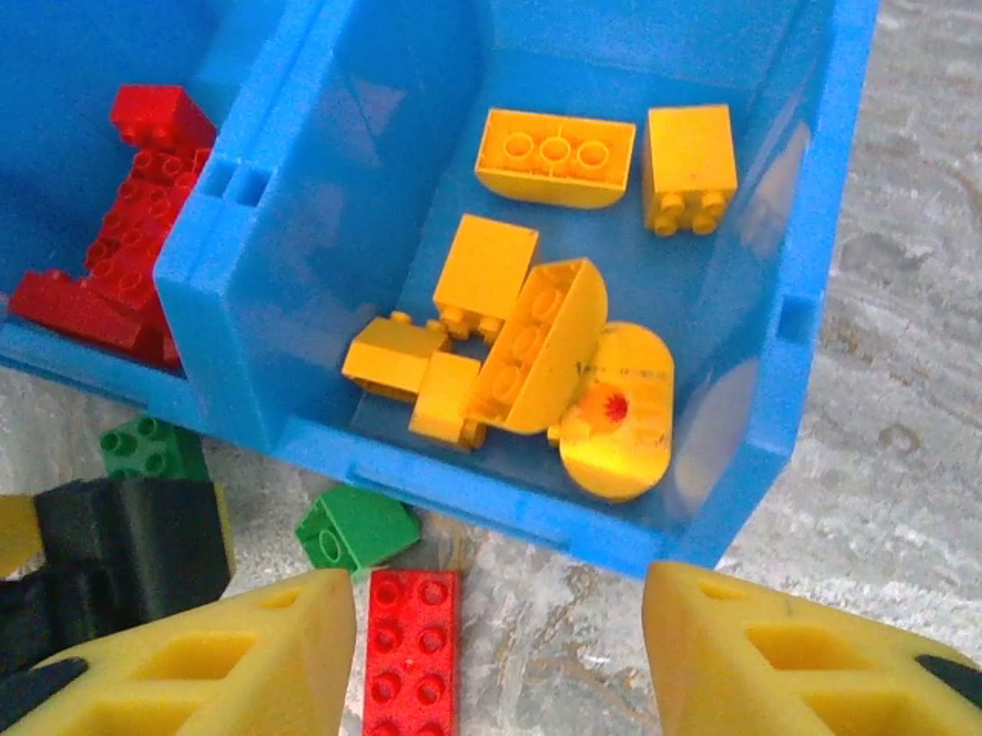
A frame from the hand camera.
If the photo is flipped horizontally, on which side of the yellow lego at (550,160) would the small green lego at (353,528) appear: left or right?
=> right
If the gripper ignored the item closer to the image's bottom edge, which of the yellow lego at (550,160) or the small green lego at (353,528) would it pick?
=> the yellow lego
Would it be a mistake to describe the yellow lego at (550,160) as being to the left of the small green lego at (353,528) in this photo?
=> yes
